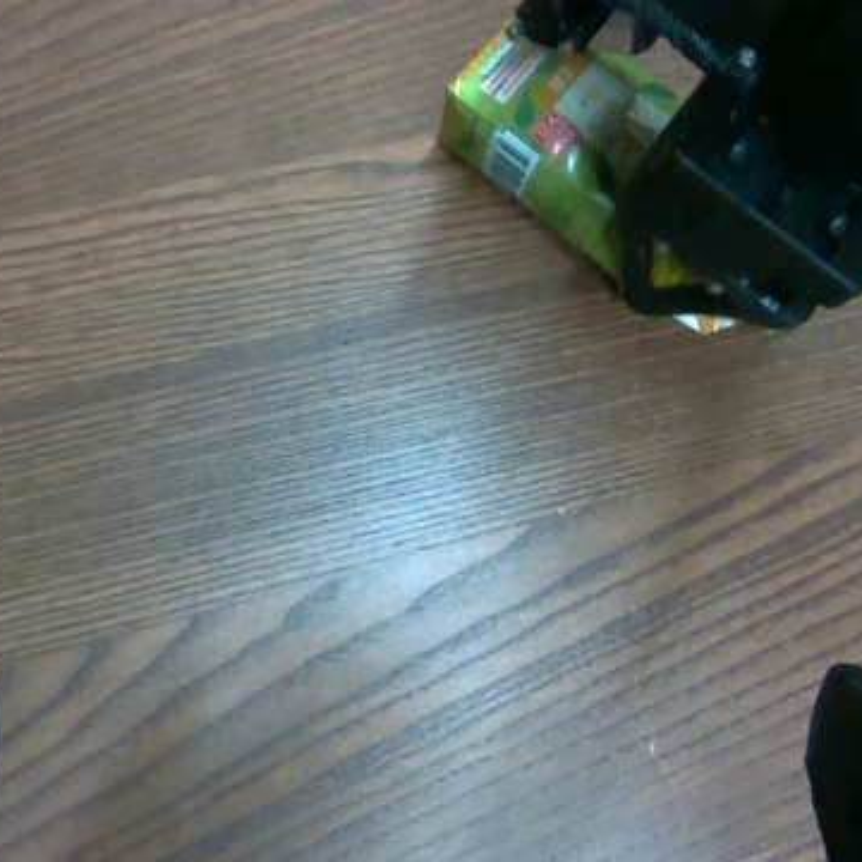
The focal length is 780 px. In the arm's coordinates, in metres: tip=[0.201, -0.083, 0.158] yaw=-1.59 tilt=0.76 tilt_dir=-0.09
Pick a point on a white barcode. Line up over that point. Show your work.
White barcode: at (511, 166)
Going straight down, the gripper lands at: (352, 687)
Gap right in the picture ≈ 0.054 m
Gap up in the picture ≈ 0.185 m
Picture right, in the arm's axes = (cos(yaw), sin(yaw)) = (cos(-1.59), sin(-1.59)) = (-0.019, -1.000)
Picture up, in the arm's axes = (-sin(yaw), cos(yaw)) = (1.000, -0.019)
Move = gap right × picture right + gap up × picture up = 0.054 × (-0.019, -1.000) + 0.185 × (1.000, -0.019) = (0.184, -0.058) m
New position = tip + move = (0.201, -0.083) + (0.184, -0.058) = (0.385, -0.141) m
Distance to move = √(0.184² + (-0.058)²) = 0.193 m
Lined up to begin with (within 0.02 m)? 0.193 ≥ 0.02, so no
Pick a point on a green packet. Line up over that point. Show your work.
Green packet: at (554, 111)
Going straight down, the gripper lands at: (352, 687)
Gap right in the picture ≈ 0.067 m
Gap up in the picture ≈ 0.198 m
Picture right, in the arm's axes = (cos(yaw), sin(yaw)) = (cos(-1.59), sin(-1.59)) = (-0.019, -1.000)
Picture up, in the arm's axes = (-sin(yaw), cos(yaw)) = (1.000, -0.019)
Move = gap right × picture right + gap up × picture up = 0.067 × (-0.019, -1.000) + 0.198 × (1.000, -0.019) = (0.197, -0.071) m
New position = tip + move = (0.201, -0.083) + (0.197, -0.071) = (0.398, -0.154) m
Distance to move = √(0.197² + (-0.071)²) = 0.209 m
Lined up to begin with (within 0.02 m)? 0.209 ≥ 0.02, so no
